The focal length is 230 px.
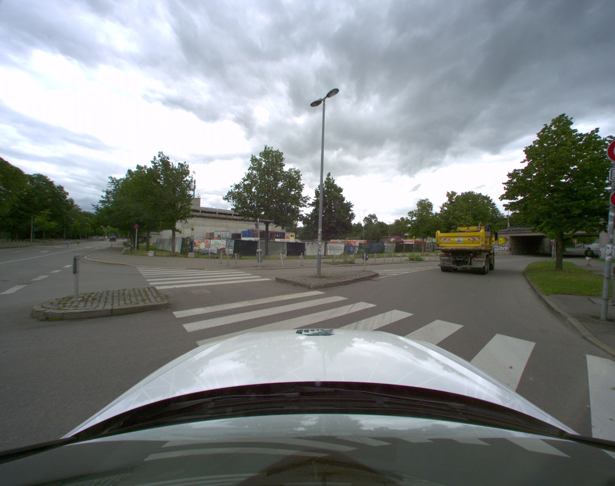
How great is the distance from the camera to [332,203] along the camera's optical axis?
27.8 m

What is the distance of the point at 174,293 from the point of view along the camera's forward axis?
23.7 feet

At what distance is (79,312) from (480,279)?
1497 centimetres

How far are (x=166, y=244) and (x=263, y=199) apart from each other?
22780 millimetres

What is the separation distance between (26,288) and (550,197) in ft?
77.4

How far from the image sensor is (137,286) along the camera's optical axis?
8.11 metres

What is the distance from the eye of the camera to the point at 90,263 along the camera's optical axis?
16661 mm

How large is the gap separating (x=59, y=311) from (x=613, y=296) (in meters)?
14.0

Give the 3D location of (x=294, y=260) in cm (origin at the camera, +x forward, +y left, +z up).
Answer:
(2055, 154, -171)

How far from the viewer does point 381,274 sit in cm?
1311

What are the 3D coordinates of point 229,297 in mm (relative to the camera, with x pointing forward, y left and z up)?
(6773, 2425, -1621)

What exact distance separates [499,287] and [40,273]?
20.7m

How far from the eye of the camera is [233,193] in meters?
20.6

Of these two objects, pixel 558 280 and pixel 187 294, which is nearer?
pixel 187 294

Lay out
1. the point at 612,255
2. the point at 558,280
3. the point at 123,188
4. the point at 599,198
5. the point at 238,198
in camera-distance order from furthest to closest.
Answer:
the point at 612,255 → the point at 123,188 → the point at 238,198 → the point at 599,198 → the point at 558,280

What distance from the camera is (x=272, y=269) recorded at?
48.0ft

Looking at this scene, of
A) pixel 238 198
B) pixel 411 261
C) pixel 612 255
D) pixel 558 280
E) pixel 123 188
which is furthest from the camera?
pixel 612 255

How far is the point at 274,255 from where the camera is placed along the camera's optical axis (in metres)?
23.6

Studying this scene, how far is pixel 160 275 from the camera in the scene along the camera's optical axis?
10.9 metres

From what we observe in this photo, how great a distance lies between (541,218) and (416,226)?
1137 inches

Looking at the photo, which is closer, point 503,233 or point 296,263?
point 296,263

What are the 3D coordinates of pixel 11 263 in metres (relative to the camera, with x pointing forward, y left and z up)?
(14.56, 19.02, -1.39)

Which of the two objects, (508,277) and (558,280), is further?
(508,277)
